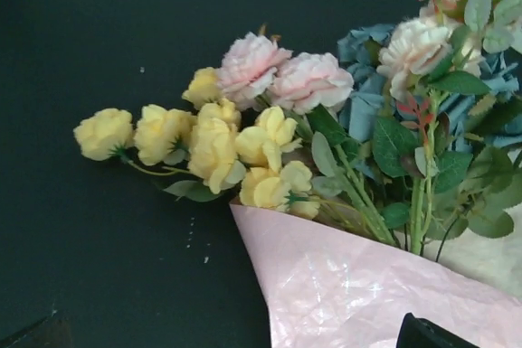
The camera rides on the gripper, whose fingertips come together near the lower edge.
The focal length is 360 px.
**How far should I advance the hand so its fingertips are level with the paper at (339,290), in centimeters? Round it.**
14

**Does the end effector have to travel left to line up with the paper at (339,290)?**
Nope

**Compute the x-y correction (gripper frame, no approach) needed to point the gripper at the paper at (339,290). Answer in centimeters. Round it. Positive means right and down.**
(7, 9)

